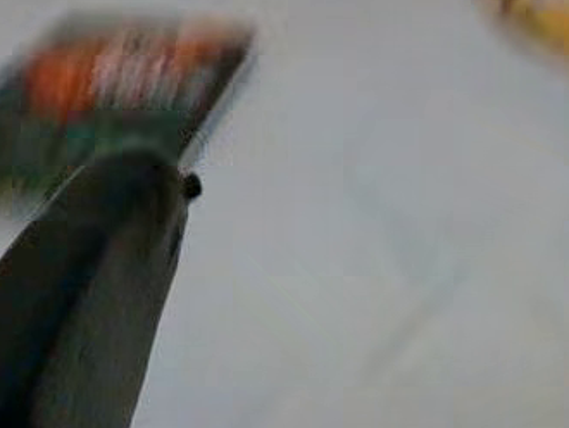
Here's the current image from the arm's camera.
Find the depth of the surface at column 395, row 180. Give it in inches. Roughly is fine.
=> About 14 in.
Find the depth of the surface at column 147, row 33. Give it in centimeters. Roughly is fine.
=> About 47 cm.
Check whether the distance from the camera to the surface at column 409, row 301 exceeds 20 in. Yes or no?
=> no
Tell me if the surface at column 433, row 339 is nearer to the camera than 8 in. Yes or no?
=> no
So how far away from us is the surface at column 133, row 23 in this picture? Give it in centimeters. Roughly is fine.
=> Close to 49 cm.
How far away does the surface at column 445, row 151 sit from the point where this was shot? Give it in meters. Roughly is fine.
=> About 0.38 m from the camera.
